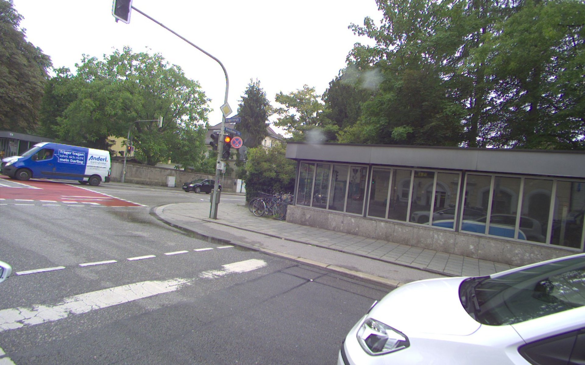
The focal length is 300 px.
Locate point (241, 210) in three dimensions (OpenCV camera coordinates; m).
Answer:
(-2.56, 0.96, 14.79)

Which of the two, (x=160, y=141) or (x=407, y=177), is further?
(x=160, y=141)

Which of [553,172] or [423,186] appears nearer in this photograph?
[553,172]

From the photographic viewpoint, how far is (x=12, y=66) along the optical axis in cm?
3683

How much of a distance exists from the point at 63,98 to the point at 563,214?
1636 inches

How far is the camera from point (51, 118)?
31.9m

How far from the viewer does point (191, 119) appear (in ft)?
110

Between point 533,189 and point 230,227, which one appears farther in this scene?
point 533,189

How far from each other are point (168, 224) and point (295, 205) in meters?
4.88

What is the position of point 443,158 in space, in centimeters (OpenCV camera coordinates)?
(434, -90, 871)

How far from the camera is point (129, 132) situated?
90.4ft

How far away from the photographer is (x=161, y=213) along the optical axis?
11459 mm

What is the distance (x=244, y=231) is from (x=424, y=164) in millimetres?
5791

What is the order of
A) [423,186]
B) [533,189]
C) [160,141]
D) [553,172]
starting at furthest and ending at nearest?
[160,141]
[423,186]
[533,189]
[553,172]

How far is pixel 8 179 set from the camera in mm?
17426

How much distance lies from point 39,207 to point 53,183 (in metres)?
11.1

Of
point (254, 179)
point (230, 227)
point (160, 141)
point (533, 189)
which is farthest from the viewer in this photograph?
point (160, 141)

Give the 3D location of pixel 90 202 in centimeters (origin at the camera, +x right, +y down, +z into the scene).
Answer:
(-790, 45, 1165)

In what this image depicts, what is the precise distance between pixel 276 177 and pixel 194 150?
18582 millimetres

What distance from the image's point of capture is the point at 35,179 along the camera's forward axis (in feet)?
58.2

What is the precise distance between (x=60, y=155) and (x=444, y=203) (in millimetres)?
21858

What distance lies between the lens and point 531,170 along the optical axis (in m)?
7.67

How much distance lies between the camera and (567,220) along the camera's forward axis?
9110 millimetres
